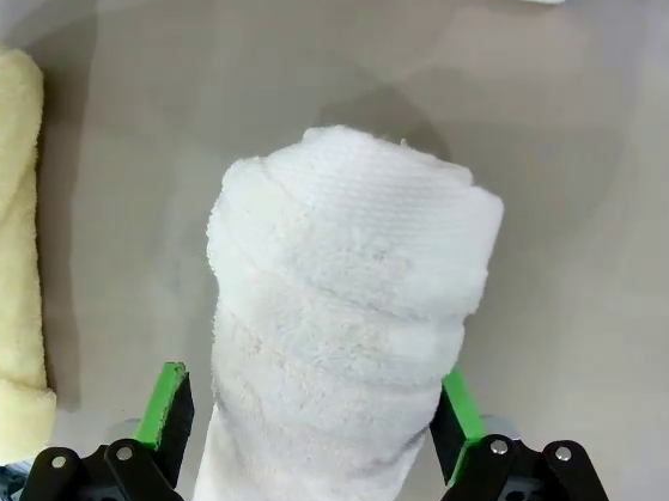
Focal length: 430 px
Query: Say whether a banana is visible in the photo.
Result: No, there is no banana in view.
Query: From where the camera stands, is the spot located at (x=340, y=295) or the spot at pixel (x=22, y=185) closer? Answer in a sentence.
Result: Between the spot at pixel (x=22, y=185) and the spot located at (x=340, y=295), the nearer to the camera turns out to be the spot located at (x=340, y=295).
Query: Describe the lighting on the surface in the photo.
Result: Bright, with soft shadows
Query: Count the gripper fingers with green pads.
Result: Two
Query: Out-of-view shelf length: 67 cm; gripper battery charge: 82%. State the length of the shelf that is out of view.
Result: 67 cm
